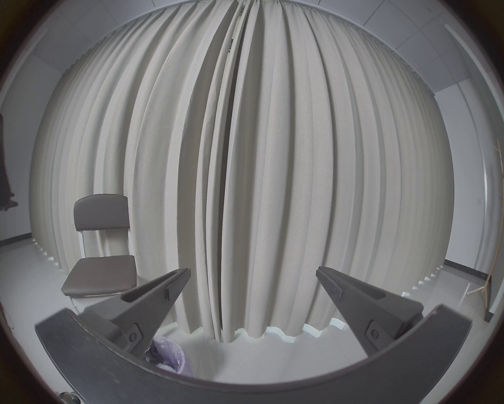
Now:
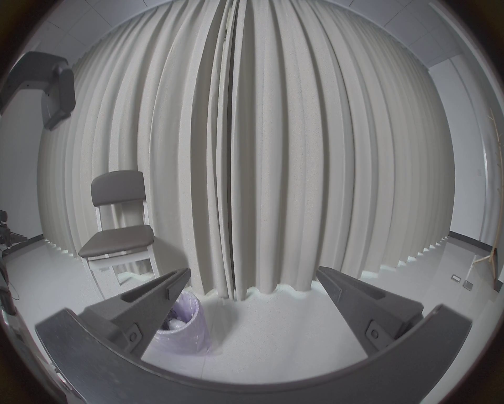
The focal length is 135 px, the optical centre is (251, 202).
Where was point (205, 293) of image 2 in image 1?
[191, 331]
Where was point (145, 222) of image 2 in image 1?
[129, 252]
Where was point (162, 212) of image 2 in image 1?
[146, 251]
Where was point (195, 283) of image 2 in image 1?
[181, 320]
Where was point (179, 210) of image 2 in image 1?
[164, 249]
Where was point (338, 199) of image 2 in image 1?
[340, 250]
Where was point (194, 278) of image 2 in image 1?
[179, 315]
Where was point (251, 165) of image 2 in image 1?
[247, 210]
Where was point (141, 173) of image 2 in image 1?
[126, 198]
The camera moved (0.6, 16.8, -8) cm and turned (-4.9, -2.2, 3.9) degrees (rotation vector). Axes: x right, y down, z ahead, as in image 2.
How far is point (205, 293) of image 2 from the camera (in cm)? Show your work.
In image 1: (191, 331)
Lens distortion: too large to triangulate
Estimated depth: about 71.2 cm
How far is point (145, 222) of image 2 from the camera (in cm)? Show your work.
In image 1: (129, 252)
Lens distortion: too large to triangulate
Estimated depth: about 82.8 cm
